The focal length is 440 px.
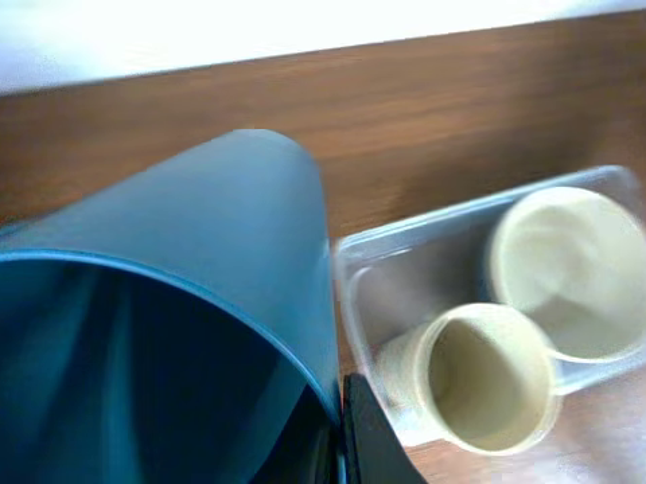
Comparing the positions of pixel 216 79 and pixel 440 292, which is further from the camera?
pixel 216 79

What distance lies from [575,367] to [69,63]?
0.62m

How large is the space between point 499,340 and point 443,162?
10.32 inches

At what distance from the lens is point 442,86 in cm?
55.5

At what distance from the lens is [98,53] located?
501 millimetres

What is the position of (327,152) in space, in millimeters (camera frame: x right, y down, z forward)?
(6, -107, 522)

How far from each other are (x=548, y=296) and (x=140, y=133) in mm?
496

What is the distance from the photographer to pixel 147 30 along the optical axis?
19.26 inches

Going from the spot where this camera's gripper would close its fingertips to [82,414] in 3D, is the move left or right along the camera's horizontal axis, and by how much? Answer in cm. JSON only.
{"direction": "left", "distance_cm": 6.8}

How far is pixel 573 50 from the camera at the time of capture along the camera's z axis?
58.2 centimetres

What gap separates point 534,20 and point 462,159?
248mm

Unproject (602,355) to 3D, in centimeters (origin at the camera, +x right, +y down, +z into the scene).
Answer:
(25.4, 10.3, 38.3)

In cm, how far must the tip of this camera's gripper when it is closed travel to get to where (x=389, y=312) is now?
39.1

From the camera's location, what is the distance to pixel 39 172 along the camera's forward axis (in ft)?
1.63

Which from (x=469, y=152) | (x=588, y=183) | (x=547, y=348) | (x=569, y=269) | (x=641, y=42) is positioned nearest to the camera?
(x=547, y=348)

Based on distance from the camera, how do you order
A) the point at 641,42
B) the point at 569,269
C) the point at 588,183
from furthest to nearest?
the point at 641,42 → the point at 569,269 → the point at 588,183

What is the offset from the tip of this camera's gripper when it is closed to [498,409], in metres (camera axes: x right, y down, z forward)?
(0.130, 0.093, 0.228)

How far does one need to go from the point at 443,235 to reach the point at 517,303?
0.11 metres

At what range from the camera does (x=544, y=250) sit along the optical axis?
0.47 metres

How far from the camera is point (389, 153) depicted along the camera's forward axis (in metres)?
0.53

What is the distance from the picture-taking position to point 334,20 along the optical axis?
1.733 ft

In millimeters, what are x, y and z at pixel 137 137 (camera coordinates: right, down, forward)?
(-213, -121, 513)

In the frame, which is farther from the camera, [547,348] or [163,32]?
[163,32]

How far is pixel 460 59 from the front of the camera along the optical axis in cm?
56.8

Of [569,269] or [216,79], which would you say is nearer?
[569,269]

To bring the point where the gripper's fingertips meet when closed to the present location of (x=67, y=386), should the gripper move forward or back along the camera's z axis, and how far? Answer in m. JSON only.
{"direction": "forward", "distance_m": 0.026}

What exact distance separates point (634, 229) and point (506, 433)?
0.27m
